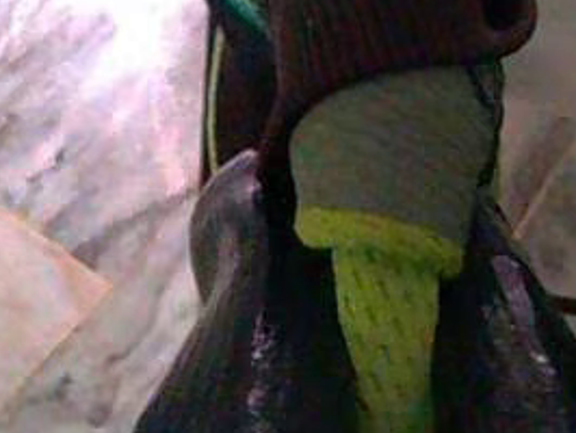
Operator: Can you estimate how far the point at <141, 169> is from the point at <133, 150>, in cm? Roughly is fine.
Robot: Close to 3 cm.
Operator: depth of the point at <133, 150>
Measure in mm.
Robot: It's roughly 932 mm from the lens.
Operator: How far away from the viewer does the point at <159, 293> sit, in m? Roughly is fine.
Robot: I'd estimate 0.84 m.
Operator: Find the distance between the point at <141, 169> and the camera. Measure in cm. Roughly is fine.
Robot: That's 92 cm.
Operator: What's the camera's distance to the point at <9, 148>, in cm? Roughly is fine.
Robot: Approximately 93 cm.
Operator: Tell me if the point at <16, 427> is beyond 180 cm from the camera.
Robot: Nope.
